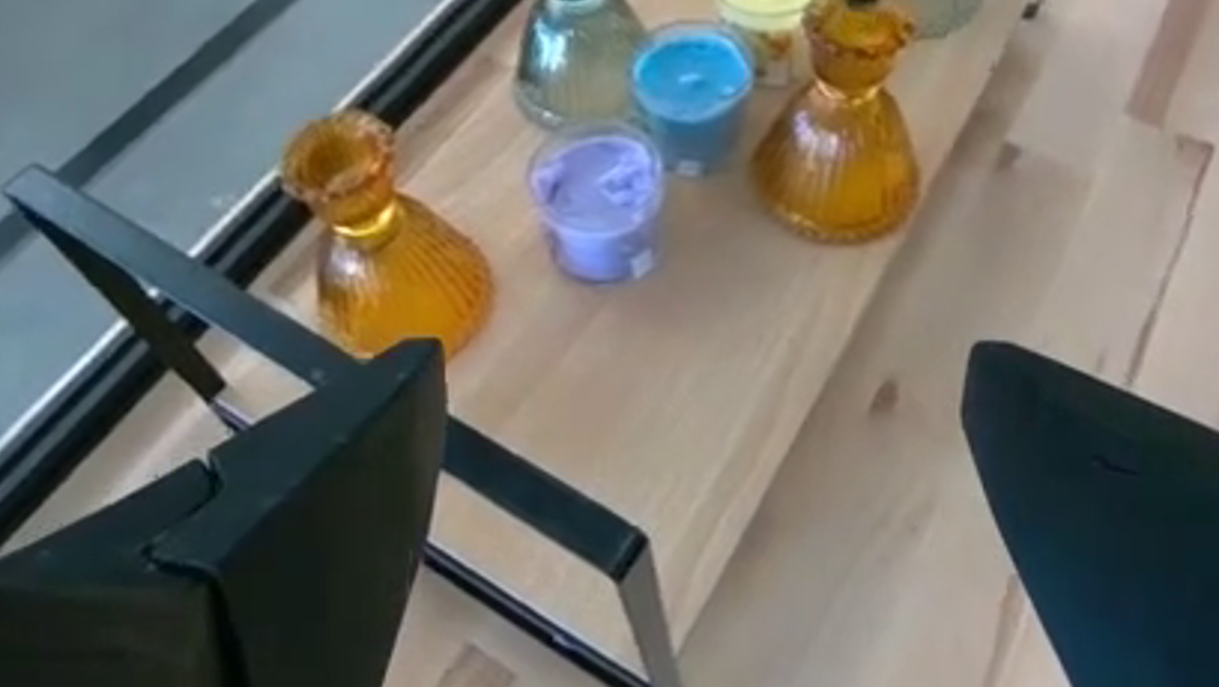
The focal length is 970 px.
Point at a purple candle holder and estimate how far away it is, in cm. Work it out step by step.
Position in the image: (596, 174)
Edge pixels: (536, 203), (661, 203)
Apparent size = 661 - 536 = 125 px
True size ≈ 4.8 cm
Depth = focal length × true size / apparent size = 970 × 4.8 / 125 = 37.2 cm
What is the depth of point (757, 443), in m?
0.340
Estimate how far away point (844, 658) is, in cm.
33.7
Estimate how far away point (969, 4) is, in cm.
45.4
